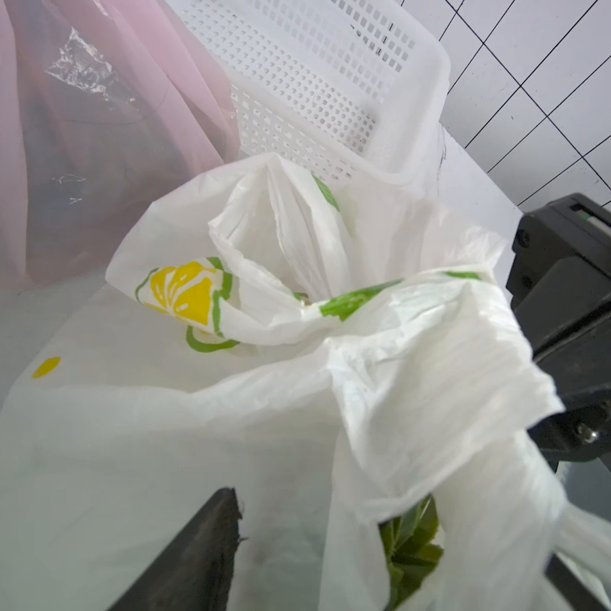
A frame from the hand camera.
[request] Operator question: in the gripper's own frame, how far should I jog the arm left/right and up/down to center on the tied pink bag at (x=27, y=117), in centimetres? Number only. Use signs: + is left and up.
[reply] [+16.8, +9.0]
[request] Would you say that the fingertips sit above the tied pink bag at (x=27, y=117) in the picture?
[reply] no
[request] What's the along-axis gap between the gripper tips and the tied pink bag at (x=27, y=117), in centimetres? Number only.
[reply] 14.3
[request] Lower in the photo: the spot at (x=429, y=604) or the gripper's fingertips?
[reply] the spot at (x=429, y=604)
